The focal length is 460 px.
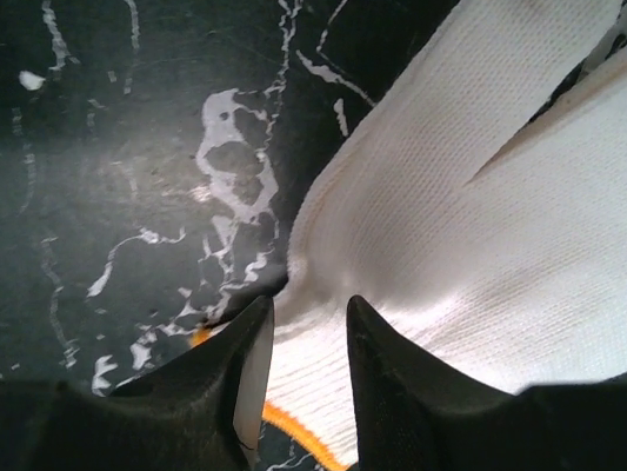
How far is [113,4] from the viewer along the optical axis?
12.4 cm

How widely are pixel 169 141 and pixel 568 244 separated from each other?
125 mm

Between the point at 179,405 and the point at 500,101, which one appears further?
the point at 500,101

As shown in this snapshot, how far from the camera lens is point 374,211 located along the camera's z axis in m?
0.13

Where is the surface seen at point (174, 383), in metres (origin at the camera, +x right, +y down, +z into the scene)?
(-0.023, 0.025, 0.077)

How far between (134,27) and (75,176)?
0.173ft

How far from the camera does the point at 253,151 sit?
0.468ft

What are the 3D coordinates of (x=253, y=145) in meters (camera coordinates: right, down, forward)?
(-0.018, -0.027, 0.142)

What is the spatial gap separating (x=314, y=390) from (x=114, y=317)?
0.08m

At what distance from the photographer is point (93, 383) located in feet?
0.67

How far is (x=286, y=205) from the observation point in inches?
5.97

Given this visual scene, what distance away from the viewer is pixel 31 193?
15.5 centimetres

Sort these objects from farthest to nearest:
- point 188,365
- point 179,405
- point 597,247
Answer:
point 597,247
point 188,365
point 179,405

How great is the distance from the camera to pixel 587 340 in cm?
15.5

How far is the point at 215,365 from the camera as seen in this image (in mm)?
87

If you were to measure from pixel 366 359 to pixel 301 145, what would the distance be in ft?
0.23

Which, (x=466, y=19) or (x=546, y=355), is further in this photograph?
(x=546, y=355)

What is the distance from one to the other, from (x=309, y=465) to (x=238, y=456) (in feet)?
0.56

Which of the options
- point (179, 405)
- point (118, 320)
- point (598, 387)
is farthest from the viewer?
point (118, 320)

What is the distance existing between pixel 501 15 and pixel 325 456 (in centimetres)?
16.3

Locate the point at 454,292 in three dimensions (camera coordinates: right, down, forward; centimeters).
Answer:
(4.5, 1.8, 14.7)

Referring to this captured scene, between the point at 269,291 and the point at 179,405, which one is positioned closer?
the point at 179,405

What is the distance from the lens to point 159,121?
14.0 centimetres
